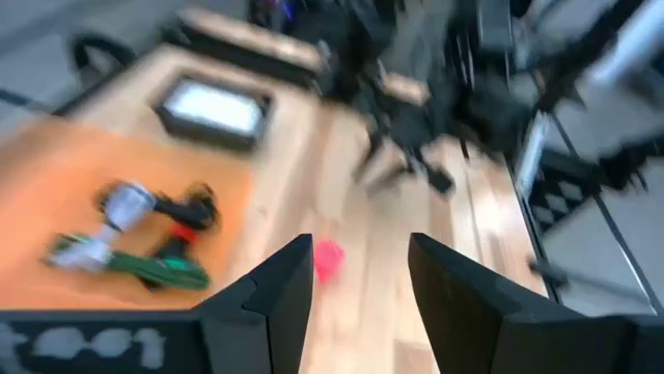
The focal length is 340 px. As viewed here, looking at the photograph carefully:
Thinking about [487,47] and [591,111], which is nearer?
[487,47]

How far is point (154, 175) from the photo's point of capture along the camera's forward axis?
0.432 m

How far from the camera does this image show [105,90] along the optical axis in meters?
0.521

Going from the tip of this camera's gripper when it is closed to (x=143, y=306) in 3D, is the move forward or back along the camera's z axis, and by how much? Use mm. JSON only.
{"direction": "forward", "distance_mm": 220}

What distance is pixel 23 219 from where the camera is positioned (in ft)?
1.166

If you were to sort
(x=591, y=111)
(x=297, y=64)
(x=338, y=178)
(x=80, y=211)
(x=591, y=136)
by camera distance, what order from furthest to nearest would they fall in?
1. (x=591, y=111)
2. (x=591, y=136)
3. (x=297, y=64)
4. (x=338, y=178)
5. (x=80, y=211)

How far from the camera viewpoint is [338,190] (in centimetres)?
51.2

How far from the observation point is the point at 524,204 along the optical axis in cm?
61.3

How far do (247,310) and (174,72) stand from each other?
652 millimetres

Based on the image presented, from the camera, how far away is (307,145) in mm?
563

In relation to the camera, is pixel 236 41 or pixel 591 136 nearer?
pixel 236 41

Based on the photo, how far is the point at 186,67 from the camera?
0.623 metres

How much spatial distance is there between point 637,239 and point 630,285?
1.596ft

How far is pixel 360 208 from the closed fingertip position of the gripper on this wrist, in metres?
0.391

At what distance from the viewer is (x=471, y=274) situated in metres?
0.075

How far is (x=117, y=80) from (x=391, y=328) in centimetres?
56.1

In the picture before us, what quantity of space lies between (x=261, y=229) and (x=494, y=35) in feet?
1.207

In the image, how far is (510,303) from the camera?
0.062m

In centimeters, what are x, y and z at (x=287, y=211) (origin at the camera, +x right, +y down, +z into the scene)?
(-6.3, 2.9, 45.9)

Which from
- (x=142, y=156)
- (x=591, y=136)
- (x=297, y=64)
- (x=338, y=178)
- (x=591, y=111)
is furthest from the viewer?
(x=591, y=111)

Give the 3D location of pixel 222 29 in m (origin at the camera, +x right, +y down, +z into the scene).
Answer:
(-0.251, -0.361, 0.752)

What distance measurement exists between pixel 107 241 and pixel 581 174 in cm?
83.5

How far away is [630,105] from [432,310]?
4.937 metres

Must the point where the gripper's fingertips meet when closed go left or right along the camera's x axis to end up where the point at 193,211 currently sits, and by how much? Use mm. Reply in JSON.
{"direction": "left", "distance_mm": 162}

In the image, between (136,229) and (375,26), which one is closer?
(136,229)

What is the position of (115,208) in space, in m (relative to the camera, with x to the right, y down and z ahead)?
(-0.228, 0.019, 0.348)

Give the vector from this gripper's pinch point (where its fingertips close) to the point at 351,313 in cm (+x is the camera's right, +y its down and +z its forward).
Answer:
(0.9, 12.1, 27.4)
